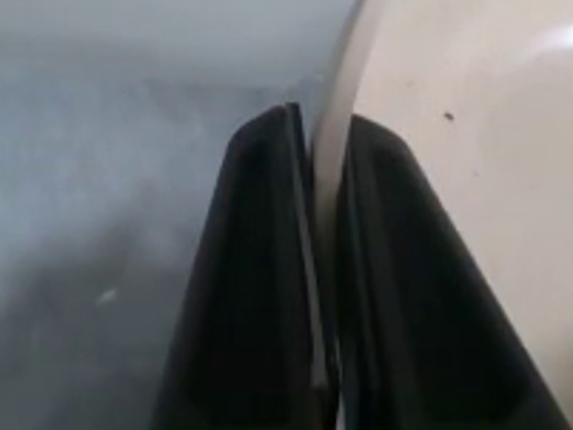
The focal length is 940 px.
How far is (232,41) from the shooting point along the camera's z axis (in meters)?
0.566

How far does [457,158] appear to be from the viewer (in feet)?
0.557

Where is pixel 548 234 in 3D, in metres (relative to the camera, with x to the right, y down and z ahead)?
(0.050, 0.004, 0.178)

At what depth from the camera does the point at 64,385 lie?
773mm

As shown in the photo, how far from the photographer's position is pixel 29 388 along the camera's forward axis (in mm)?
766

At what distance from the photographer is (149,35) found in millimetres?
566

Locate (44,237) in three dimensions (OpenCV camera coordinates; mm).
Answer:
(-202, 18, 765)

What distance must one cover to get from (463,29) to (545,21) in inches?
0.73

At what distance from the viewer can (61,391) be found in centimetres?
77.3

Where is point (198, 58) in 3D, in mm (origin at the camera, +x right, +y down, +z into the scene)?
(-60, -107, 624)

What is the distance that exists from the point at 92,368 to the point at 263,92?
0.916 feet

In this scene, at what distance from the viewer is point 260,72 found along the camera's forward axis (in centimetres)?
65.4

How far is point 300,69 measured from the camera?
640 millimetres

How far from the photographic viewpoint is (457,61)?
6.44 inches
